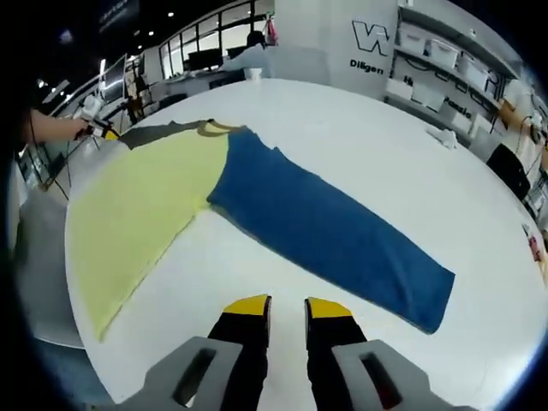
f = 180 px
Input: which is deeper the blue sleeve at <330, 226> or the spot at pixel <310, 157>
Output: The spot at pixel <310, 157>, by depth.
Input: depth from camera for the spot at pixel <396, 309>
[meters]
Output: The spot at pixel <396, 309> sits about 0.132 m away.
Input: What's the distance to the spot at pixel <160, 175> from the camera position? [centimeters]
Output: The camera is 25.0 cm from the spot at pixel <160, 175>.
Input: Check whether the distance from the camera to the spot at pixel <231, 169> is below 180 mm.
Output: nope
